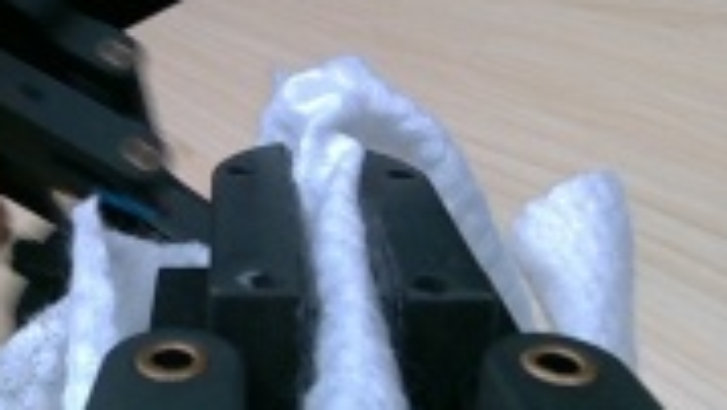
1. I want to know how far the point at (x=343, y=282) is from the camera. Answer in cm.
9.1 cm
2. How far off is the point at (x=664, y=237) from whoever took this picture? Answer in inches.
12.3 in
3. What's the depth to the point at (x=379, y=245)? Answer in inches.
3.6 in
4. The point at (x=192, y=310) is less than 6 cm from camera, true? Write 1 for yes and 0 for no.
0
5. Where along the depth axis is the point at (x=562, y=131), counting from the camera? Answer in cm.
37.0 cm
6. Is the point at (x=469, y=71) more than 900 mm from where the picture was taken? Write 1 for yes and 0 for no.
0
